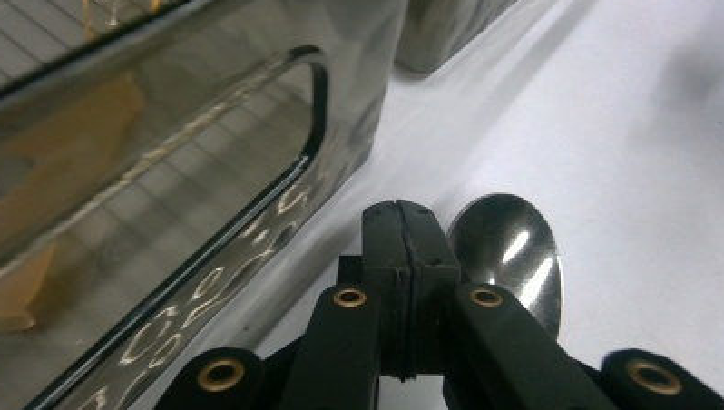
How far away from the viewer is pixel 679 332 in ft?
0.370

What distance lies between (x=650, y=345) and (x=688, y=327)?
0.050ft

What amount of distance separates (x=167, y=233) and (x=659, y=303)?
0.474ft

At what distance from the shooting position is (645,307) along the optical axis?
0.115 metres

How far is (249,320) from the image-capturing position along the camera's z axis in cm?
9.9

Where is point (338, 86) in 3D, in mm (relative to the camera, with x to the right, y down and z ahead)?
(-5, -24, 79)

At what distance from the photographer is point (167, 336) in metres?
0.080

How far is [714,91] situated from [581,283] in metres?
0.125

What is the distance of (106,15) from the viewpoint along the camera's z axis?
147mm

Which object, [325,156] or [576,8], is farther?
[576,8]

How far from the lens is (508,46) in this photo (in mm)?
170

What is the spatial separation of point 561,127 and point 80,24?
0.182m

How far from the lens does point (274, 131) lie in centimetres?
13.0

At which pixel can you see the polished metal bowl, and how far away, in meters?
(508, 254), 0.088 meters

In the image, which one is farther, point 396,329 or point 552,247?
point 552,247

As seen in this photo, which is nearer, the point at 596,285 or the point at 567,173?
the point at 596,285

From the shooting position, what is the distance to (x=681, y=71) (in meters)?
0.175

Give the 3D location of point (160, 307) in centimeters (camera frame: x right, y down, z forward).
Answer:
(-3.6, 1.8, 7.0)
